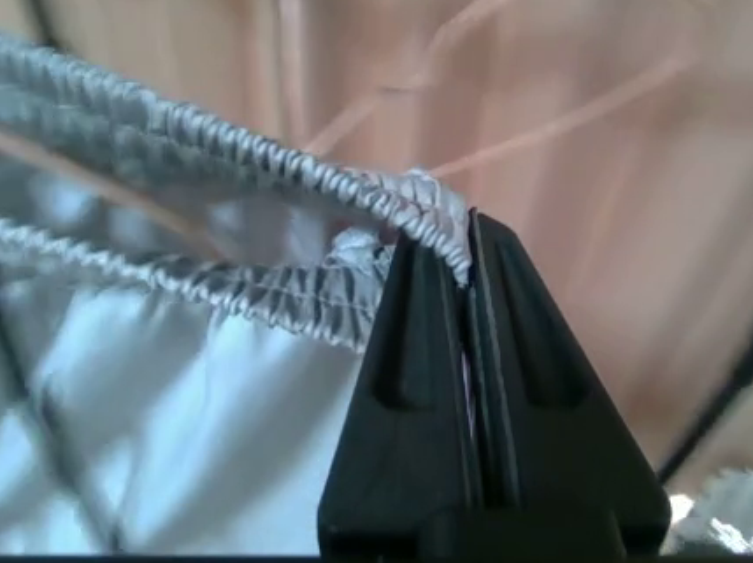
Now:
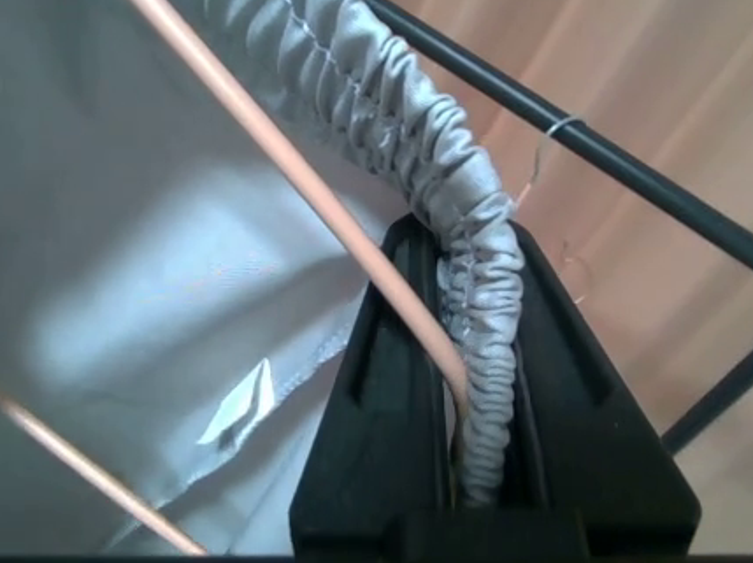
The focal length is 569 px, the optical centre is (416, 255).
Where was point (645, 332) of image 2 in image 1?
out of view
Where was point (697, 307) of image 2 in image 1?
out of view
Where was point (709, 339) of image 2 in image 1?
out of view
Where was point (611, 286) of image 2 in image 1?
[716, 39]
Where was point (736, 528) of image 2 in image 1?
out of view
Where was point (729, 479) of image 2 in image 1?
out of view
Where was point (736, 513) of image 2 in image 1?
out of view
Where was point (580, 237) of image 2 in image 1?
out of view
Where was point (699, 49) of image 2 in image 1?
out of view
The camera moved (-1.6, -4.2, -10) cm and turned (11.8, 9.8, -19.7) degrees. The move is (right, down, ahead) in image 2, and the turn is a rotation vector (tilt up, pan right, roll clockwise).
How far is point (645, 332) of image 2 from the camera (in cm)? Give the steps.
Match in image 1: out of view, so can't triangulate
Estimated depth ≈ 81.5 cm
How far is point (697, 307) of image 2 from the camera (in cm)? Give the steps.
Match in image 1: out of view, so can't triangulate
Estimated depth ≈ 77.5 cm
